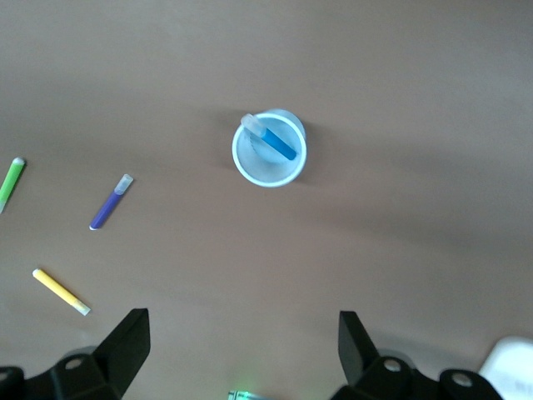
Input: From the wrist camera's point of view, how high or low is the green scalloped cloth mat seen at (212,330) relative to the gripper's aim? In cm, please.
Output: I don't see the green scalloped cloth mat anywhere in the frame.
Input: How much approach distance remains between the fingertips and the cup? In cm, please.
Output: Around 26.7 cm to go.
